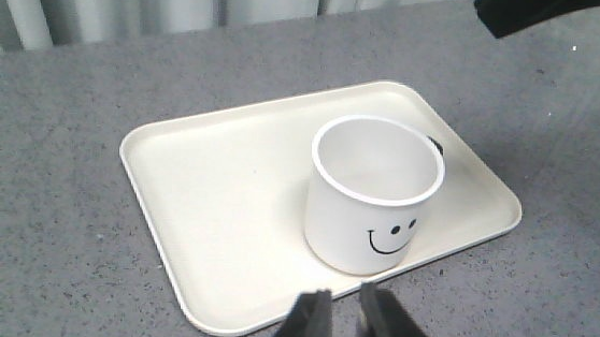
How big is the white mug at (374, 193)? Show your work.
Real span ≈ 11.8 cm
Endpoints: (367, 274), (382, 117)
Span in the image = √((382 - 367)² + (274 - 117)²) = 158 px
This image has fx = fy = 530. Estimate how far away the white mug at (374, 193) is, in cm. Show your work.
Depth = focal length · real span / span in the image = 530 · 11.8 / 158 = 39.6 cm
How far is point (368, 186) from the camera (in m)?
0.431
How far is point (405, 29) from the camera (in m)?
0.692
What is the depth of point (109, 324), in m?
0.344
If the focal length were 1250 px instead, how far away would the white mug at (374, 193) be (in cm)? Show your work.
Depth = focal length · real span / span in the image = 1250 · 11.8 / 158 = 93.4 cm
